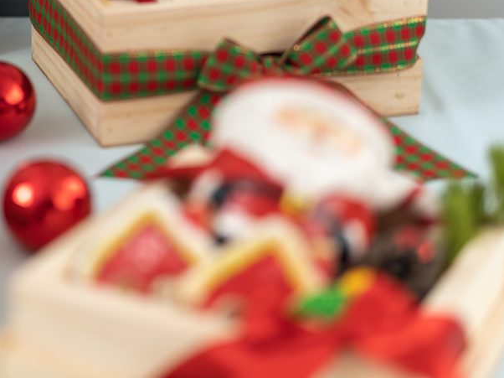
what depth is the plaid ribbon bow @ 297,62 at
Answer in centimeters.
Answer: Roughly 120.9 centimeters from the viewpoint.
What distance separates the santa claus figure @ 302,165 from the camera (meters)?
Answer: About 0.919 meters.
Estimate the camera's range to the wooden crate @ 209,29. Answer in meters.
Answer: 1.204 meters.
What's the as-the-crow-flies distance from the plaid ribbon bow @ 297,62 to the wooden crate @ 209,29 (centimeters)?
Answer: Just about 7.4 centimeters.
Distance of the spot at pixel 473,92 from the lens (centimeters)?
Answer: Roughly 131.0 centimeters.
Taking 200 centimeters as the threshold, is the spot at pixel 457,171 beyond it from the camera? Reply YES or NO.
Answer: NO
